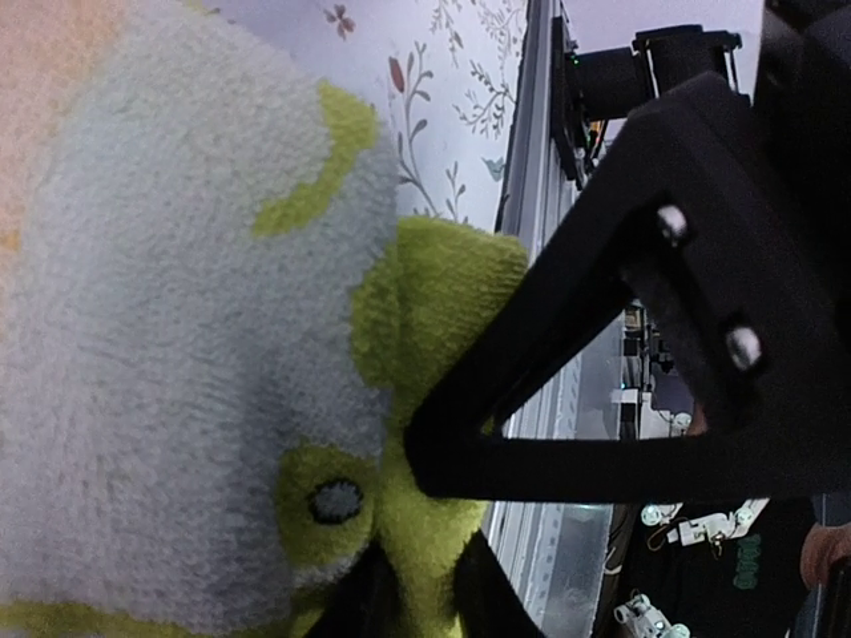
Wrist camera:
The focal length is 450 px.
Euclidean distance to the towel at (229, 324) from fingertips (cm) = 7
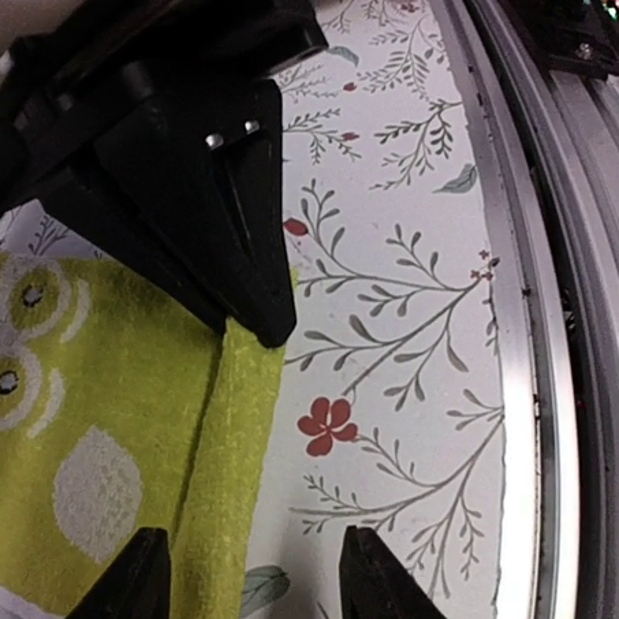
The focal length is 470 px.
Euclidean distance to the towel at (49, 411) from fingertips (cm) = 9
